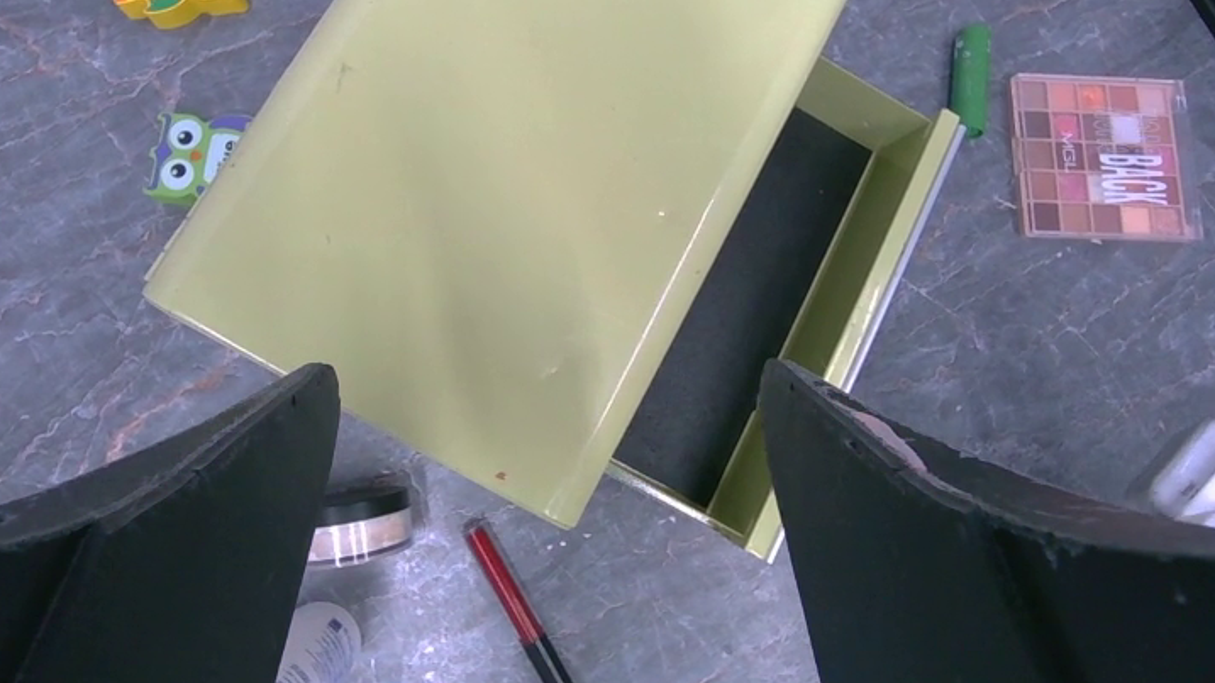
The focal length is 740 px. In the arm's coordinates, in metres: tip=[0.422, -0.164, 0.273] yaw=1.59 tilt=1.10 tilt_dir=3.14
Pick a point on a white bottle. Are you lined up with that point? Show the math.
White bottle: at (321, 644)
Where the gripper would land if it went straight down: (539, 400)
Offset right in the image ≈ -0.100 m
Offset up in the image ≈ -0.103 m
Image right, in the arm's axes = (cos(yaw), sin(yaw)) = (cos(1.59), sin(1.59)) = (-0.019, 1.000)
Image up, in the arm's axes = (-sin(yaw), cos(yaw)) = (-1.000, -0.019)
Move = offset right · image right + offset up · image up = -0.100 · (-0.019, 1.000) + (-0.103) · (-1.000, -0.019) = (0.105, -0.098) m
Goal = tip + move = (0.422, -0.164) + (0.105, -0.098) = (0.527, -0.262) m
Length of the move = √(0.105² + (-0.098)²) = 0.144 m
Lined up (within 0.02 m)? 0.144 ≥ 0.02, so no
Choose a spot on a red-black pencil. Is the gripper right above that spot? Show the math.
Red-black pencil: at (541, 653)
Where the gripper would land if it went straight down: (539, 400)
Offset right in the image ≈ 0.003 m
Offset up in the image ≈ -0.118 m
Image right, in the arm's axes = (cos(yaw), sin(yaw)) = (cos(1.59), sin(1.59)) = (-0.019, 1.000)
Image up, in the arm's axes = (-sin(yaw), cos(yaw)) = (-1.000, -0.019)
Move = offset right · image right + offset up · image up = 0.003 · (-0.019, 1.000) + (-0.118) · (-1.000, -0.019) = (0.118, 0.005) m
Goal = tip + move = (0.422, -0.164) + (0.118, 0.005) = (0.540, -0.159) m
Length of the move = √(0.118² + 0.005²) = 0.118 m
Lined up (within 0.02 m)? 0.118 ≥ 0.02, so no
